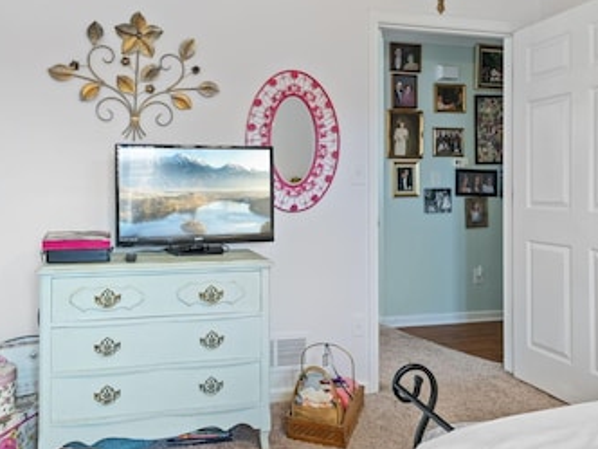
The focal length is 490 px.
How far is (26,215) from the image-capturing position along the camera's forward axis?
217 cm

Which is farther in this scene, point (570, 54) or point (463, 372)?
point (463, 372)

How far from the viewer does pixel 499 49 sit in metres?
4.36

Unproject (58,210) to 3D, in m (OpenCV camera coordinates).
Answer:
(-1.15, -0.07, 2.21)

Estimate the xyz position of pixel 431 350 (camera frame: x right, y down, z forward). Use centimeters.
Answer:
(90, 87, 368)

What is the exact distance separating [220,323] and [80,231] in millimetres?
792

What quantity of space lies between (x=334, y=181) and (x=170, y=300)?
1161 mm

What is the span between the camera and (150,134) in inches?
92.3

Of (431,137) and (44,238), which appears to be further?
(431,137)

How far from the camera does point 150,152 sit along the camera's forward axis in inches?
83.3

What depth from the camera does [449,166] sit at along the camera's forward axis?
4357 mm

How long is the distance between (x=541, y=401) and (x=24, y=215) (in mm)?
2817

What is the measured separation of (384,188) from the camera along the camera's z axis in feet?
13.8

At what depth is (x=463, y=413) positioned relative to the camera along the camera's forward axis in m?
2.66

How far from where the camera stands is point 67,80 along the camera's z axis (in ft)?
7.14

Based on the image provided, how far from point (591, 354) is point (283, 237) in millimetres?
1604

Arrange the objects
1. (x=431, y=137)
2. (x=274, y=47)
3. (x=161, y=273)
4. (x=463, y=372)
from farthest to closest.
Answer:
(x=431, y=137)
(x=463, y=372)
(x=274, y=47)
(x=161, y=273)

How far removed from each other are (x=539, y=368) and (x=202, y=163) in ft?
7.24

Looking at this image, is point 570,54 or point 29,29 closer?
point 29,29

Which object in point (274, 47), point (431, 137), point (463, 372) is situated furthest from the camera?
point (431, 137)

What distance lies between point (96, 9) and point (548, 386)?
3.08 meters

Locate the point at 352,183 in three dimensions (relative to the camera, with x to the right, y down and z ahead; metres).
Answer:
(0.27, -0.24, 2.75)

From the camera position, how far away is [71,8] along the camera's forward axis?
7.09ft
